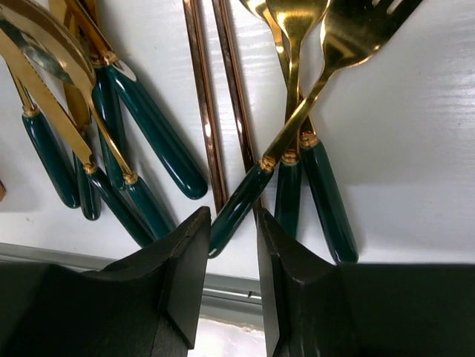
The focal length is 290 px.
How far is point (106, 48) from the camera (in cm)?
13.1
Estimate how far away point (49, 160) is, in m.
0.187
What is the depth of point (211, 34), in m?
0.118
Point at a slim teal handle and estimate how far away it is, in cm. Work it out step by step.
Position in the image: (256, 180)
Edge pixels: (225, 203), (244, 217)
Apparent size = sqrt((244 - 225)**2 + (217 - 203)**2) = 24 px
Actual size ~ 1.3 cm
Distance from the camera = focal length * actual size / apparent size = 290 * 1.3 / 24 = 15.7 cm
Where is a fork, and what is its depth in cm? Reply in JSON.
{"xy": [357, 29], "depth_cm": 9.9}
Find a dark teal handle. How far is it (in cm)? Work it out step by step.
Position in the image: (332, 213)
Edge pixels: (317, 208), (341, 201)
Apparent size = sqrt((341 - 317)**2 + (208 - 201)**2) = 25 px
Actual size ~ 1.2 cm
Distance from the camera = focal length * actual size / apparent size = 290 * 1.2 / 25 = 13.9 cm
